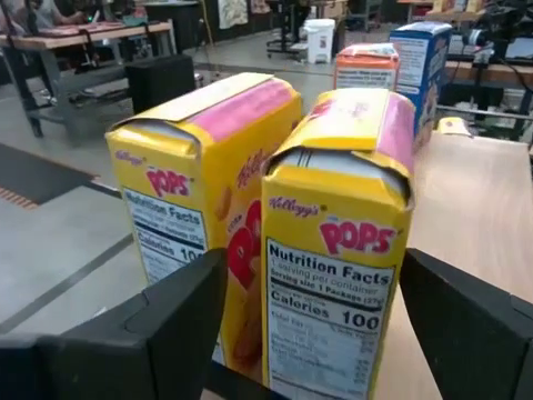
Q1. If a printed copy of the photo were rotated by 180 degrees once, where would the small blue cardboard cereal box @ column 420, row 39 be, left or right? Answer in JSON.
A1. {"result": "left"}

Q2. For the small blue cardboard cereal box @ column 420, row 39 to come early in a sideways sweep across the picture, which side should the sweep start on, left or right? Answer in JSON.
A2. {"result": "right"}

